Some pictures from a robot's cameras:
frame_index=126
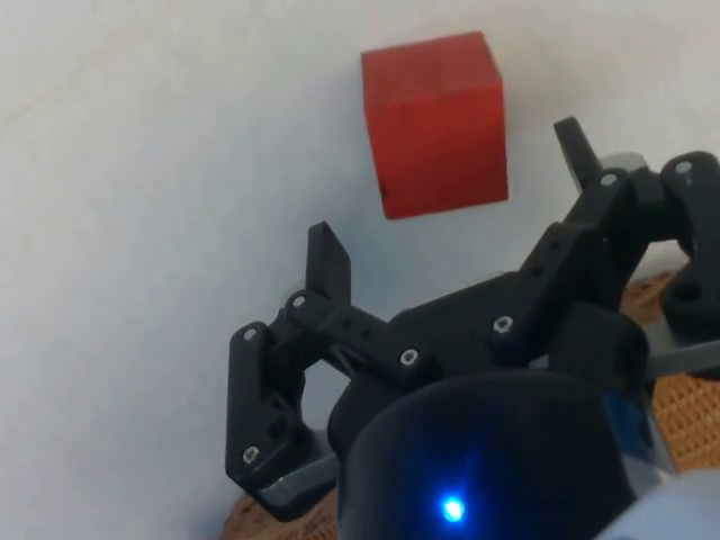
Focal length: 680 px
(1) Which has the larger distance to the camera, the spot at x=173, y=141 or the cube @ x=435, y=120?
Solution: the spot at x=173, y=141
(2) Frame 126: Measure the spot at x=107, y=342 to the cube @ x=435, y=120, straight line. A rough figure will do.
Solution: about 9 inches
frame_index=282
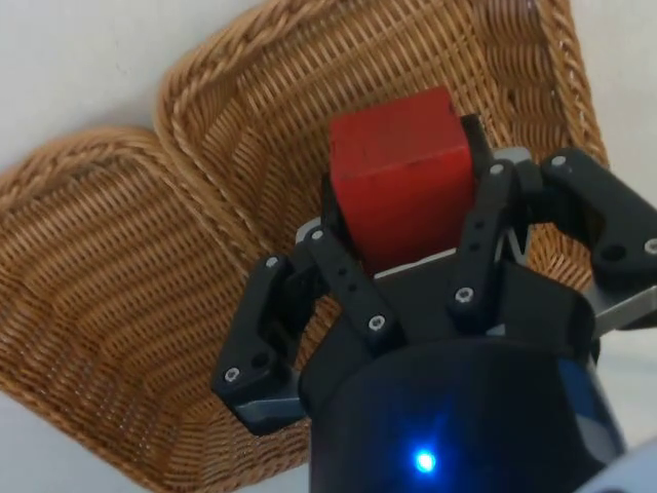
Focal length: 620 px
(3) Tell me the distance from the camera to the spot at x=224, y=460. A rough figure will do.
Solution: about 20 inches
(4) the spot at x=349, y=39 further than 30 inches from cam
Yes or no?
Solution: no
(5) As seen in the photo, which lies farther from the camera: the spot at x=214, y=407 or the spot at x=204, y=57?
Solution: the spot at x=214, y=407
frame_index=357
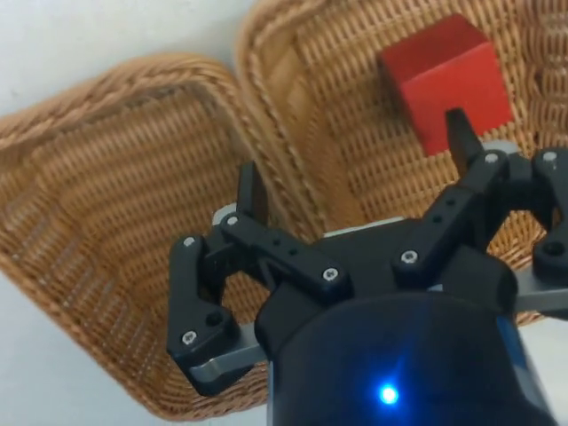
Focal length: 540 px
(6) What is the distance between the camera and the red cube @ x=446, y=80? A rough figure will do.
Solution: about 11 inches
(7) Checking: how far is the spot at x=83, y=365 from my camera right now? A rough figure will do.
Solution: about 20 inches
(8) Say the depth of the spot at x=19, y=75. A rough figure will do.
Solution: about 13 inches
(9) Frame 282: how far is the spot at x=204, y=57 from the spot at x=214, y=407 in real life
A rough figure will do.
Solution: about 13 inches
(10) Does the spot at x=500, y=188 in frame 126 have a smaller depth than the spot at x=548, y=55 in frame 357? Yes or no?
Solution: yes
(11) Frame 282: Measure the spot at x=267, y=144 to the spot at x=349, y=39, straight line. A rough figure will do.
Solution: about 3 inches
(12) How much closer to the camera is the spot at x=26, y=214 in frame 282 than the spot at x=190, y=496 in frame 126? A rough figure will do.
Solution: 3 inches
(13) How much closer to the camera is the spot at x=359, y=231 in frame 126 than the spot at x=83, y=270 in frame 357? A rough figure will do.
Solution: 3 inches
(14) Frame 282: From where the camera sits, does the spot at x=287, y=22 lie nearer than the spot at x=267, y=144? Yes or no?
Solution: yes
